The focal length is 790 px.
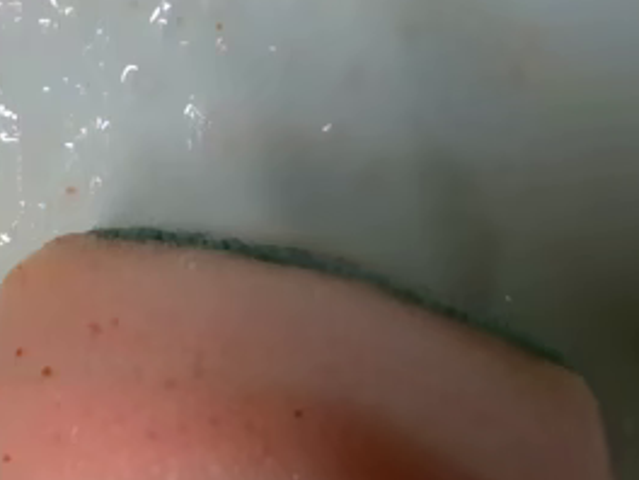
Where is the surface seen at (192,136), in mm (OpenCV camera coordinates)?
(-14, -11, 87)

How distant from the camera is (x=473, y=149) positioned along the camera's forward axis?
0.09m

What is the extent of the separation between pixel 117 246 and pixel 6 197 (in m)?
0.01

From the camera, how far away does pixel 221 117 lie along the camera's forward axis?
3.41 inches

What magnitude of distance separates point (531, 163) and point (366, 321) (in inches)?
1.03

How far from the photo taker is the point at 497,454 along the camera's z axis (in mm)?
85

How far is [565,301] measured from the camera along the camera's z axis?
0.315 feet

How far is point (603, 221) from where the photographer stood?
9.5 centimetres

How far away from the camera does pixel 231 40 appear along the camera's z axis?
0.09 metres

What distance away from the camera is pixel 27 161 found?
0.09 m

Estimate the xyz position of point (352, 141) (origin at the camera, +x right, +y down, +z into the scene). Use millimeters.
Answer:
(3, -11, 89)

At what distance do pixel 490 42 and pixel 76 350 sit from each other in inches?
2.17

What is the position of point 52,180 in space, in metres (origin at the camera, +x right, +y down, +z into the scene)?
(-0.030, -0.007, 0.085)

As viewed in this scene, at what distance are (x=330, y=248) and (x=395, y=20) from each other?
0.083ft

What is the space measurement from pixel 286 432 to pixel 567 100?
4.8cm

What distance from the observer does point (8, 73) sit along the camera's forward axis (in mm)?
83

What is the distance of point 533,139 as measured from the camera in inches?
3.61
